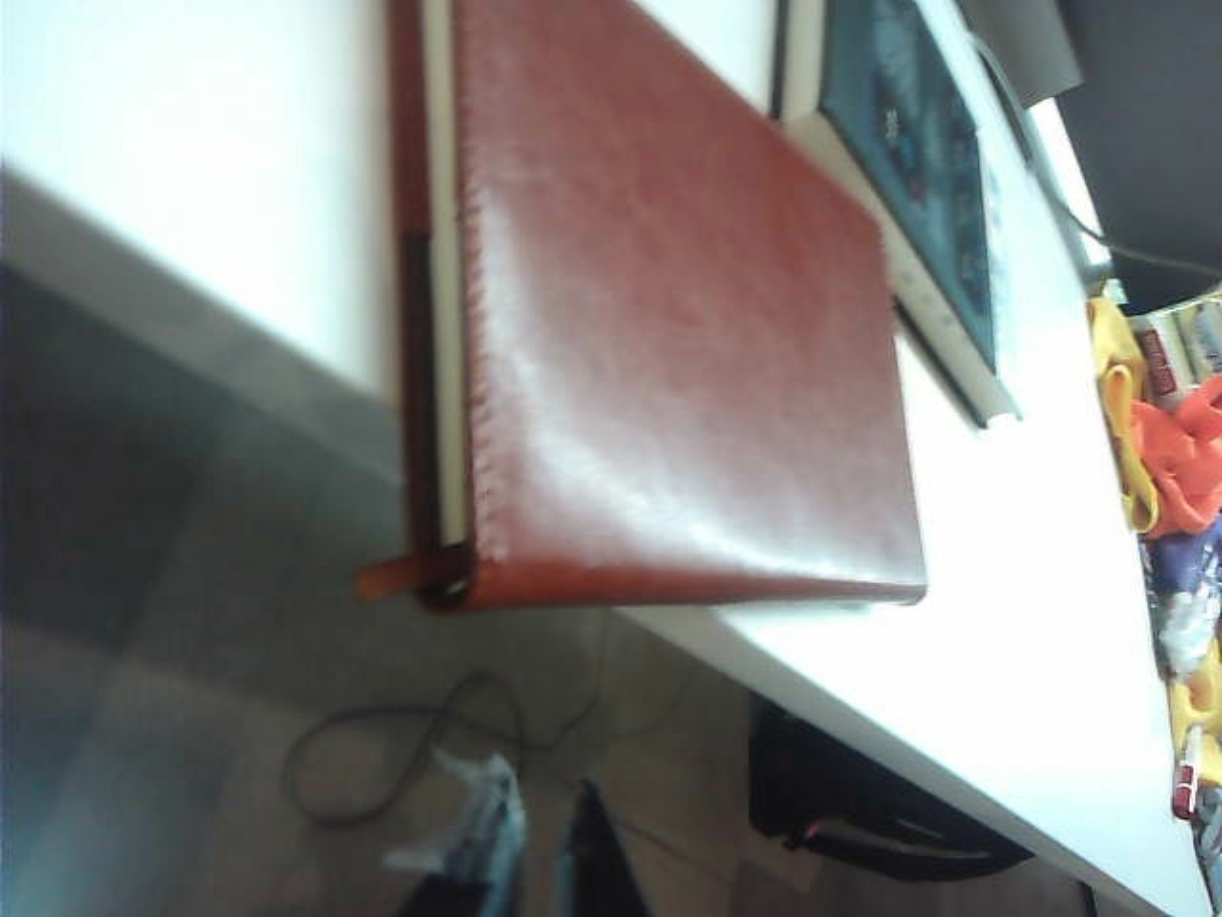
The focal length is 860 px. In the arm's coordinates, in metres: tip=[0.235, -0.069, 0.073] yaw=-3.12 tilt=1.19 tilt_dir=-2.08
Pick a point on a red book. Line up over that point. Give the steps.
Red book: at (669, 325)
Going straight down, the gripper lands at: (342, 810)
Error right in the picture ≈ 0.063 m
Error up in the picture ≈ 0.107 m
Picture right, in the arm's axes = (cos(yaw), sin(yaw)) = (cos(-3.12), sin(-3.12)) = (-1.000, -0.022)
Picture up, in the arm's axes = (-sin(yaw), cos(yaw)) = (0.022, -1.000)
Move = error right × picture right + error up × picture up = 0.063 × (-1.000, -0.022) + 0.107 × (0.022, -1.000) = (-0.061, -0.108) m
Goal = tip + move = (0.235, -0.069) + (-0.061, -0.108) = (0.174, -0.177) m
Length of the move = √((-0.061)² + (-0.108)²) = 0.124 m
Lined up before the move (within 0.02 m)? 0.124 ≥ 0.02, so no
